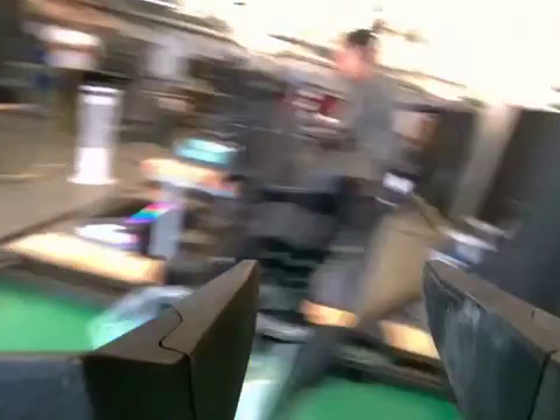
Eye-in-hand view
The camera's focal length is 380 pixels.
Q: Say the depth of pixel (34,26).
A: 452 centimeters
Q: From the camera, how far is pixel (520,379)?
A: 6 centimeters
Q: Check: pixel (181,55) nearer than 200 centimeters to camera?
A: no
Q: Need to know the nearer one: pixel (337,334) or pixel (62,260).
A: pixel (337,334)
